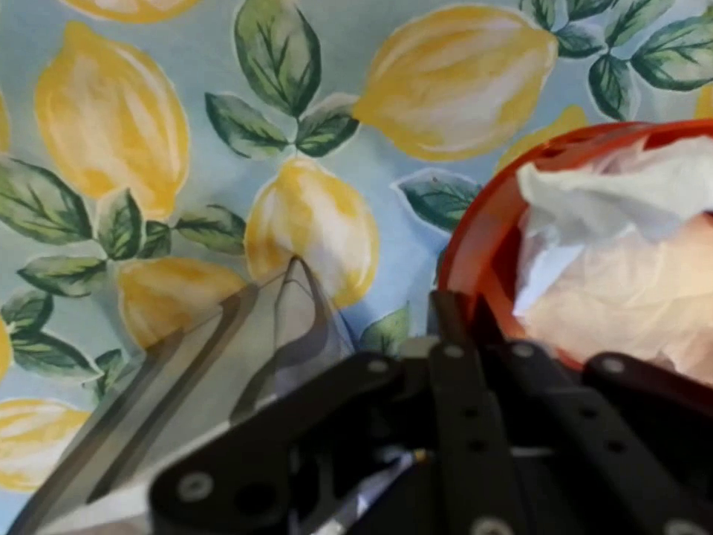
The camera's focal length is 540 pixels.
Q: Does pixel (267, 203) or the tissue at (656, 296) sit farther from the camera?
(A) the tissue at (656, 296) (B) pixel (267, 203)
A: B
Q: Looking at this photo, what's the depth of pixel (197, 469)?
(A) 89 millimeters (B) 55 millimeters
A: A
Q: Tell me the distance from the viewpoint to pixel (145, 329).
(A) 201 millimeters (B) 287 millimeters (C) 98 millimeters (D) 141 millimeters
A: B
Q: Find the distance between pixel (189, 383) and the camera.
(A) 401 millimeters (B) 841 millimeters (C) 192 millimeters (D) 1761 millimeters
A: C
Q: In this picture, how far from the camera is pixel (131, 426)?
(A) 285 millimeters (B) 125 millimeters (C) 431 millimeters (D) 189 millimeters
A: D
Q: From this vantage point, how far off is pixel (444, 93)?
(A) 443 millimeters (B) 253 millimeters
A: B
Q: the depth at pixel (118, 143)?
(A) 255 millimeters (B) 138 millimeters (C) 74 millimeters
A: A
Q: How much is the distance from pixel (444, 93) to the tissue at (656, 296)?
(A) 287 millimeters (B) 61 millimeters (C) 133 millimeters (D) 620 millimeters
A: C
